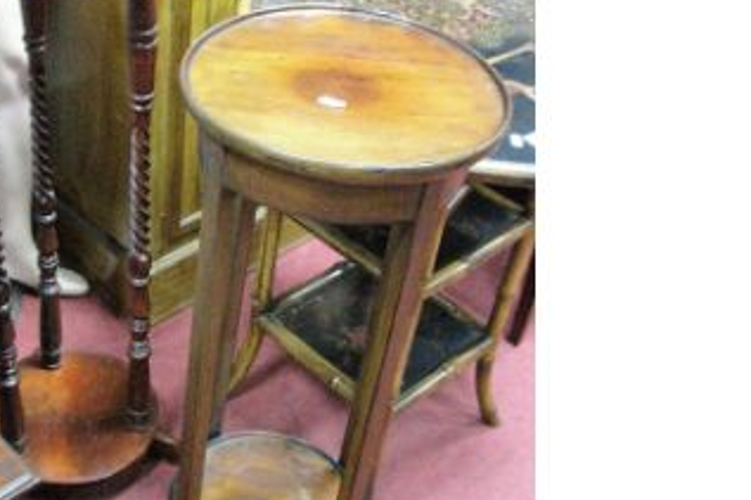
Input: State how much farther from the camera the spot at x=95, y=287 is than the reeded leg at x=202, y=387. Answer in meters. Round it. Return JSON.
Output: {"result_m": 0.9}
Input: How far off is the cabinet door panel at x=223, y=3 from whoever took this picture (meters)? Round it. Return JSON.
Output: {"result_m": 2.4}
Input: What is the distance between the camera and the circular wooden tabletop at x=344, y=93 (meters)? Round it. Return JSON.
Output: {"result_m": 1.6}
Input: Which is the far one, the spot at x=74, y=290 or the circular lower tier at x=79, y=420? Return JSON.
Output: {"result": "spot at x=74, y=290"}
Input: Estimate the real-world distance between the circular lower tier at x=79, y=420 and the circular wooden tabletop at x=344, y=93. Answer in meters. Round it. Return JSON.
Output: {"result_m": 0.9}
